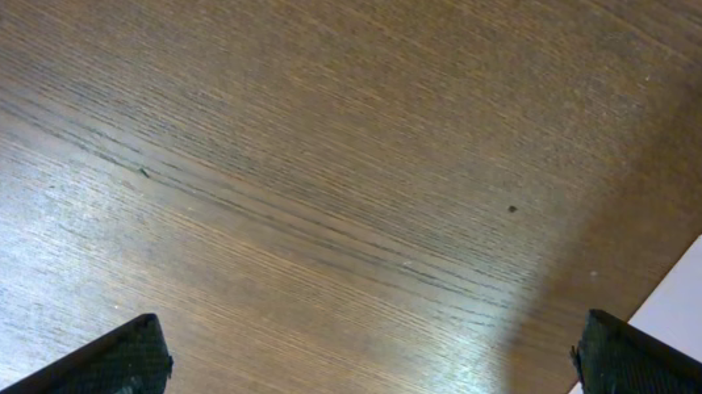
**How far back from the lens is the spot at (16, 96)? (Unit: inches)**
8.7 inches

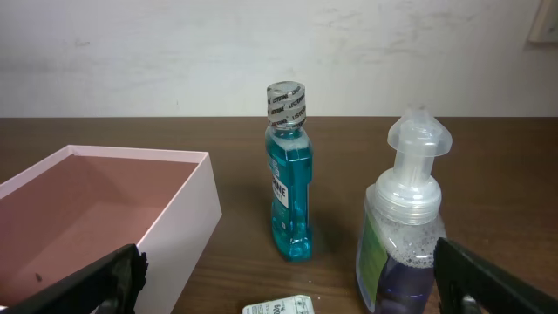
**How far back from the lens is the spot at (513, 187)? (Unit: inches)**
14.8 inches

